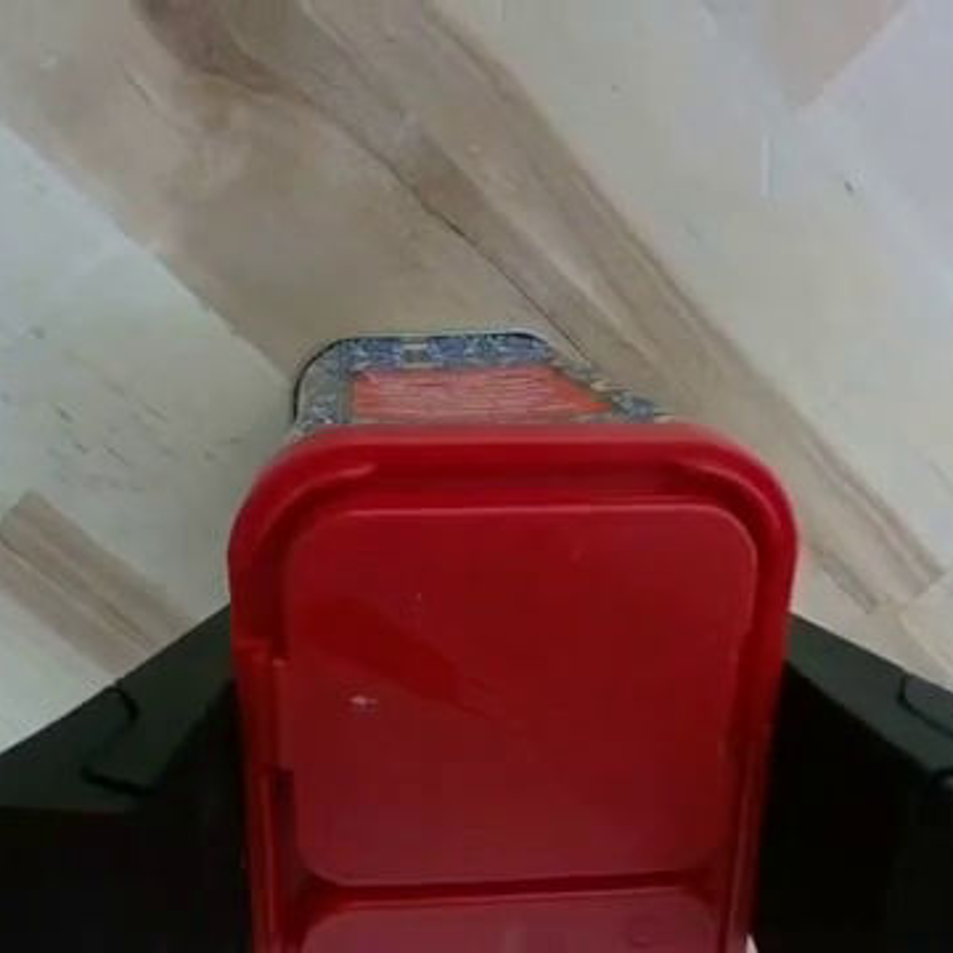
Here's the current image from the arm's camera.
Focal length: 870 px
Can you tell me the distance from the gripper's fingers to the red lid at (x=506, y=663)? A rough figure will do. around 4 cm
